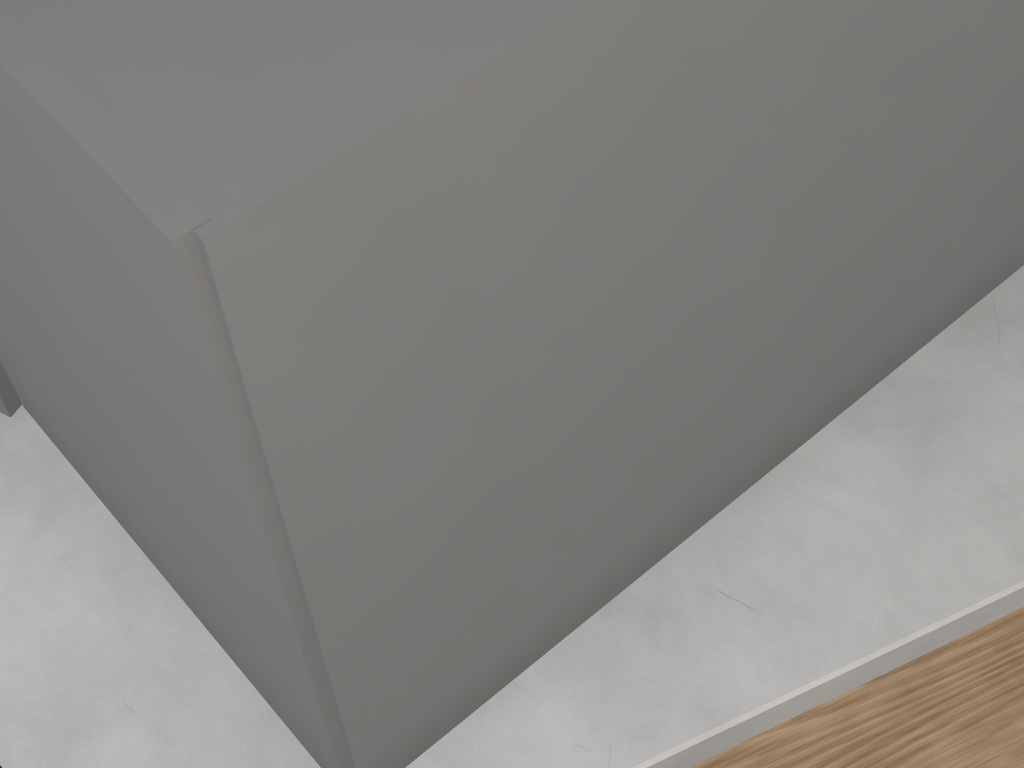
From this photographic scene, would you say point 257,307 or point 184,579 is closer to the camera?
point 257,307

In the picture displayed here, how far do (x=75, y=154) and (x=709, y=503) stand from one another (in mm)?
386

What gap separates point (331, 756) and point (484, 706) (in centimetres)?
8.1

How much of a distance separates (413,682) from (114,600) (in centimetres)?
17.1

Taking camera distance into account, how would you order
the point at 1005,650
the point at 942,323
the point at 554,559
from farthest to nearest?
the point at 1005,650 > the point at 942,323 > the point at 554,559

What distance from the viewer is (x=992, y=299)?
2.494 feet

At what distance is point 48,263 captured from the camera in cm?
46.6

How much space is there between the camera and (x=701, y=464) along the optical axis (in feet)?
2.096

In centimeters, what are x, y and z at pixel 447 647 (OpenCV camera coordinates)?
(-2.4, 9.9, 57.8)

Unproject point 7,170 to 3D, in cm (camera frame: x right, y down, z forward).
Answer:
(-14.2, -6.0, 43.4)

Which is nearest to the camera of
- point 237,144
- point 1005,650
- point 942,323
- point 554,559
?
point 237,144

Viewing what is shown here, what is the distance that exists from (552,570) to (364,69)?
0.932 feet

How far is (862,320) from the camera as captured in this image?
0.660 metres

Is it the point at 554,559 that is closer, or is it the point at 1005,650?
the point at 554,559

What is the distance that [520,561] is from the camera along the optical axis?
0.573 meters

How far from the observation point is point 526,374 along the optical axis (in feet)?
1.572

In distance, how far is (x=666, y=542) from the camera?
0.672 meters

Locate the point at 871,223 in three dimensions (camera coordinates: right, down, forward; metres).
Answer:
(0.139, -0.062, 0.595)

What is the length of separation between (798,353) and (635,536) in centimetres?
10.1

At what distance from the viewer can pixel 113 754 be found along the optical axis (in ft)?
2.087

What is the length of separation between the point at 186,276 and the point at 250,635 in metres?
0.261

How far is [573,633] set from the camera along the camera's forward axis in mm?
663

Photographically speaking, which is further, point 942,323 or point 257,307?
point 942,323
